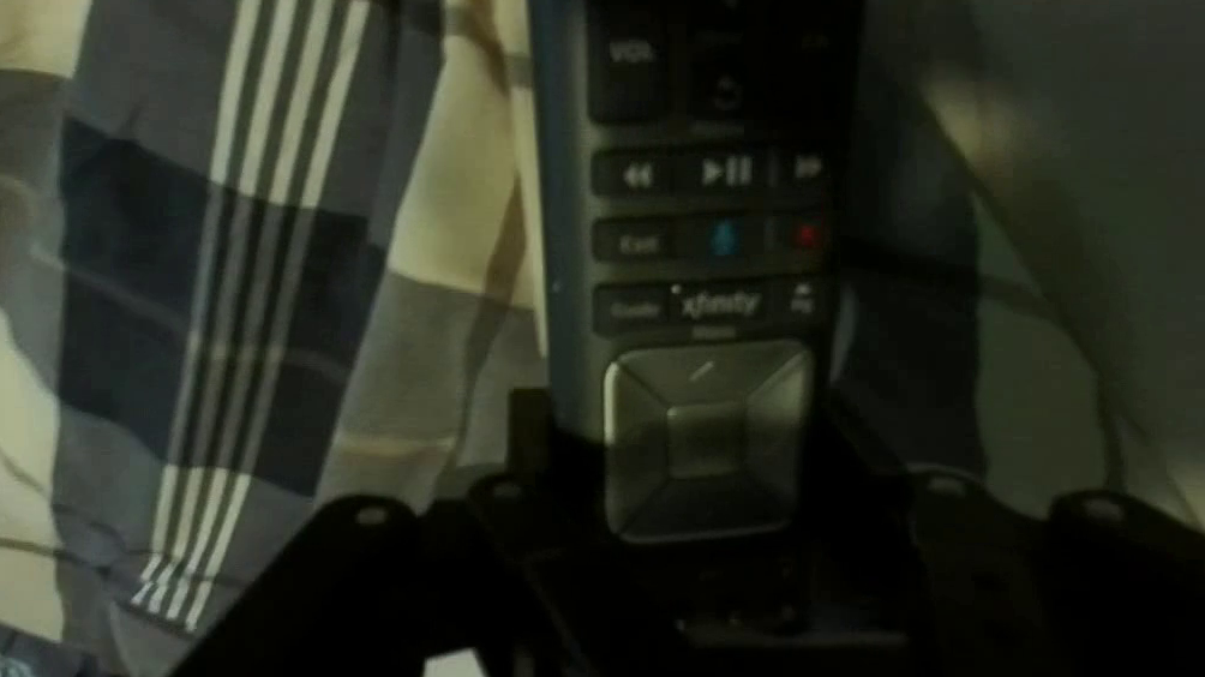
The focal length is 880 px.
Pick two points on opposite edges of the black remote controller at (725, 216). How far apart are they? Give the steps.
Real size ≈ 4.3 cm
Edges: (544, 216), (832, 216)
Size in pixels = 832 - 544 = 288 px
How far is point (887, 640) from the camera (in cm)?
9.7
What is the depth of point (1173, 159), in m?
0.307
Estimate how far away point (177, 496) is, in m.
0.451
